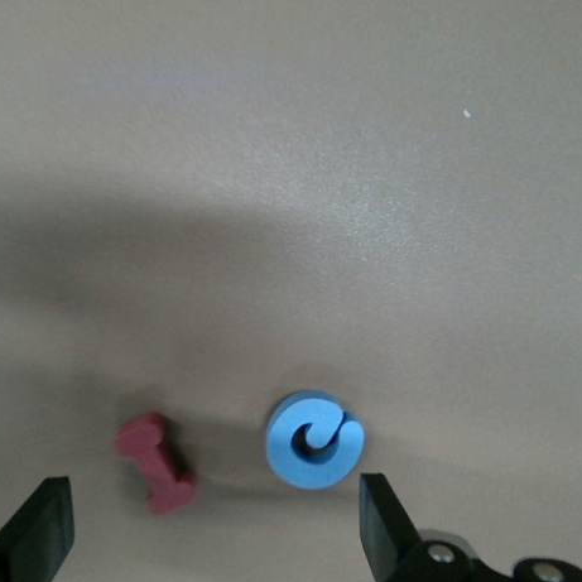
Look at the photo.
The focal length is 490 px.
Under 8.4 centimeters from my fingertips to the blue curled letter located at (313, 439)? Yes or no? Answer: yes
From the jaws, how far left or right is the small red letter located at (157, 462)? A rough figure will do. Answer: 2 centimeters to the left
